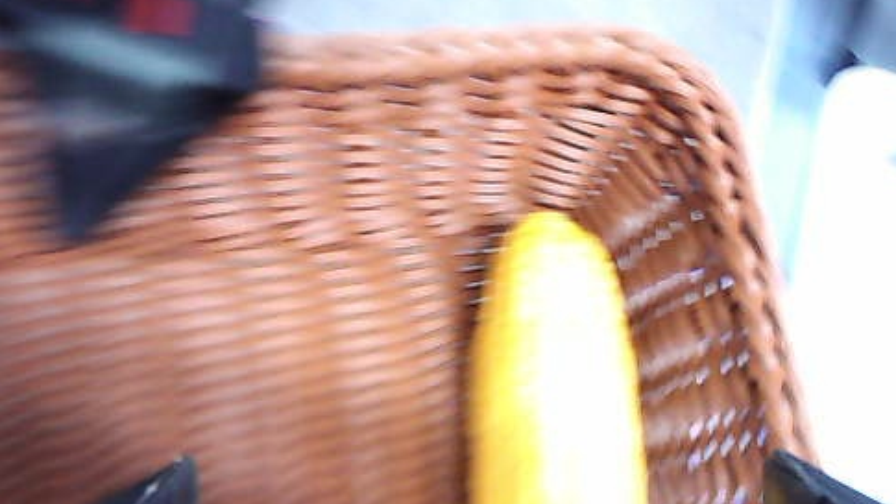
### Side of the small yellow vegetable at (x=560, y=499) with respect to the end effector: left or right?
Right.

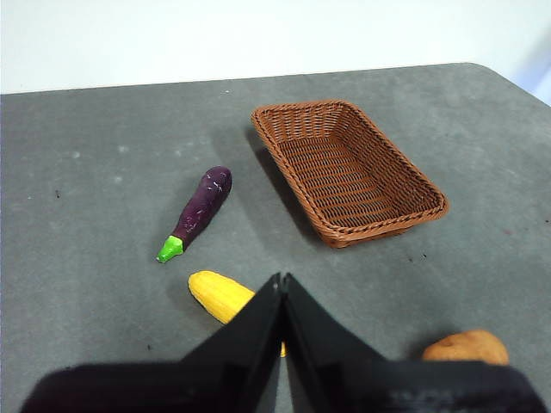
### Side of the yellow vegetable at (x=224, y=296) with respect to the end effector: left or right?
Left.

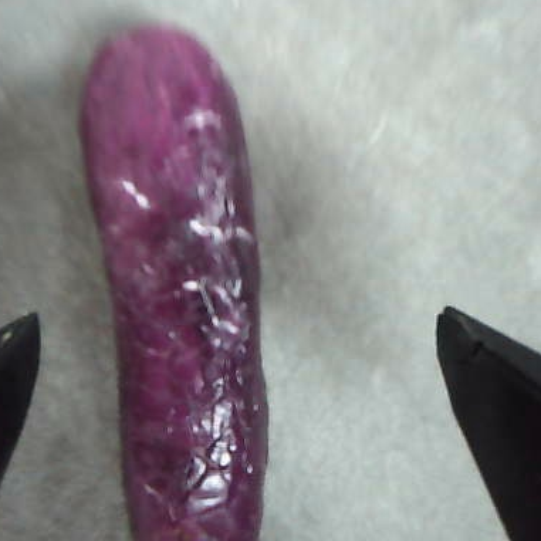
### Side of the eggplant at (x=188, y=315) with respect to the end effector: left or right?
Left.

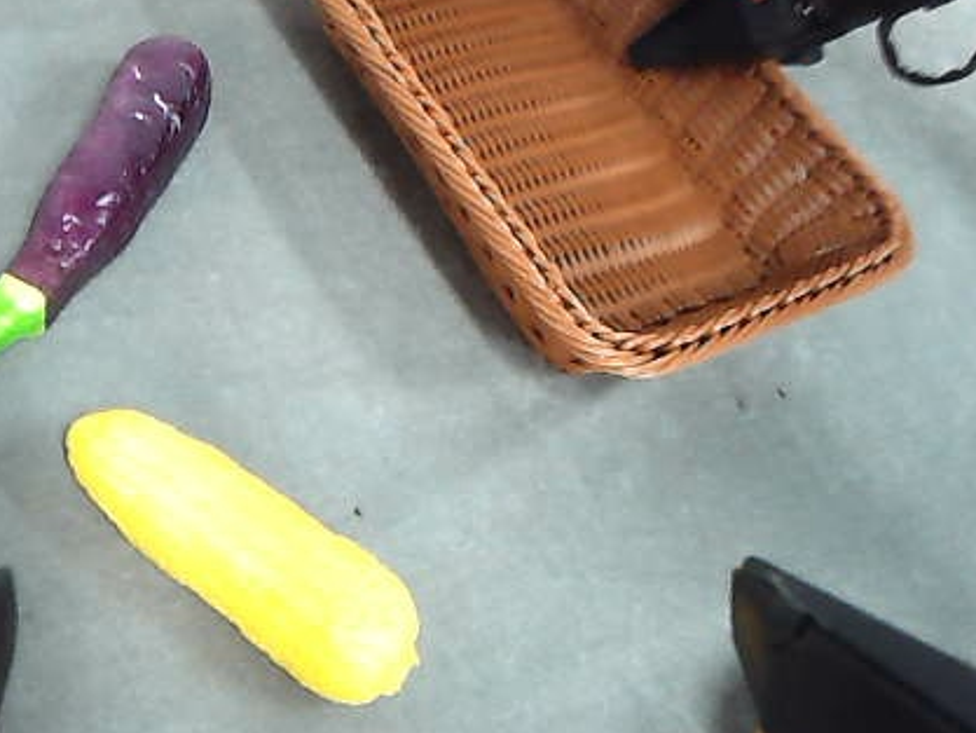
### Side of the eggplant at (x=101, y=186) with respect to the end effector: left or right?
Left.

